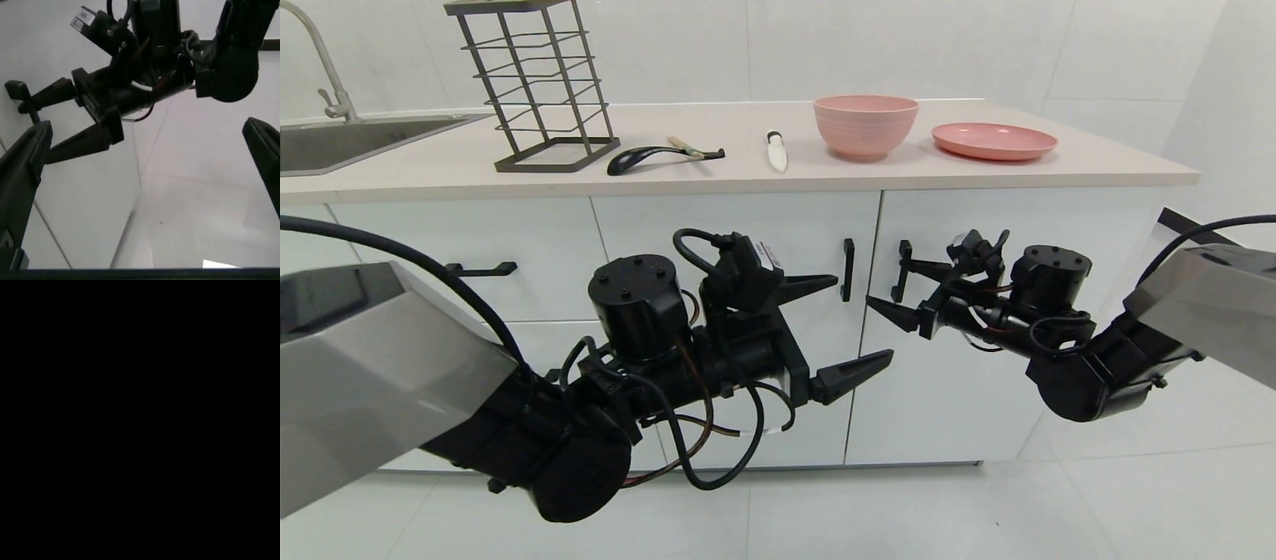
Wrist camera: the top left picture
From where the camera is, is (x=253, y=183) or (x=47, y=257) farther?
(x=253, y=183)

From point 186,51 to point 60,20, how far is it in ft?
0.749

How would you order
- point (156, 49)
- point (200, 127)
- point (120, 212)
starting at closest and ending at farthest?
1. point (156, 49)
2. point (120, 212)
3. point (200, 127)

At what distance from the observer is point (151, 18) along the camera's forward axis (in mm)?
295

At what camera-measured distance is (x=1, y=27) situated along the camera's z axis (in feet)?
0.989

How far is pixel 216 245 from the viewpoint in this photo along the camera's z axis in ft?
2.696

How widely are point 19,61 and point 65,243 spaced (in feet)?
1.078

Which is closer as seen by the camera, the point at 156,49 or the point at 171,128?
the point at 156,49

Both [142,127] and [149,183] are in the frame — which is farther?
[142,127]

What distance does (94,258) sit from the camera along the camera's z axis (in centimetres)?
59.6

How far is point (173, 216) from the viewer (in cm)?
92.3

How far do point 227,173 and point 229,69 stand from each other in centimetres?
80.1

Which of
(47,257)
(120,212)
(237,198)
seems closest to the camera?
(47,257)

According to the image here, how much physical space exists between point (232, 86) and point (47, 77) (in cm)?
26.9

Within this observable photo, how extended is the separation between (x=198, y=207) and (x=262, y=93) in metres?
0.869

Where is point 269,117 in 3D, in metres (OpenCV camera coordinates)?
(0.639, -0.113, 1.282)

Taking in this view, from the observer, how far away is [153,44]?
31.0 centimetres

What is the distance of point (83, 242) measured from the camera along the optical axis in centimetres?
53.7

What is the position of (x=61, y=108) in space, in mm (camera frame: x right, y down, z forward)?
(-134, -54, 431)

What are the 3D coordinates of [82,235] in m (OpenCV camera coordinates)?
(-0.120, 0.202, 0.531)

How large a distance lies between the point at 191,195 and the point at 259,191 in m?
0.247

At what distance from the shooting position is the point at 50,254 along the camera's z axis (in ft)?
1.407

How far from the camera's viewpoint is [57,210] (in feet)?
1.450
